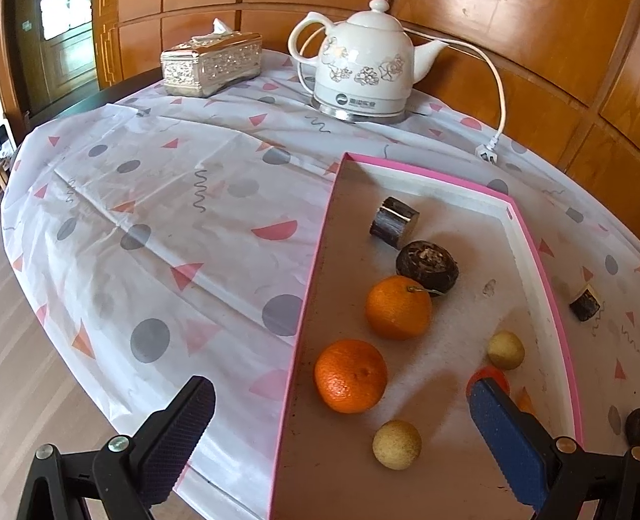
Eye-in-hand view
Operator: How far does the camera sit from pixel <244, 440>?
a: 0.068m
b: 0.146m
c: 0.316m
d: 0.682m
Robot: b
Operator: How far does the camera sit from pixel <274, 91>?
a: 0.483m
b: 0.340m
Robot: a
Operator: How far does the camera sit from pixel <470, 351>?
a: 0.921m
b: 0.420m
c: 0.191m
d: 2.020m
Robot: c
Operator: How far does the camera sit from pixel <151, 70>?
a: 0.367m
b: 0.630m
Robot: b
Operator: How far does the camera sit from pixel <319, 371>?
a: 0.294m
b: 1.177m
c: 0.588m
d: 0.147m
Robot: d
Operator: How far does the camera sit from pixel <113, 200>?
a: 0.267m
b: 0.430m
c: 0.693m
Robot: a
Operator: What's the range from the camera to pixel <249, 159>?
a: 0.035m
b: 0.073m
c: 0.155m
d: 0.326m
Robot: d
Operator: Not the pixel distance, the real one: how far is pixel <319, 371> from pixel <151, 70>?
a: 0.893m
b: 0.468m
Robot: a
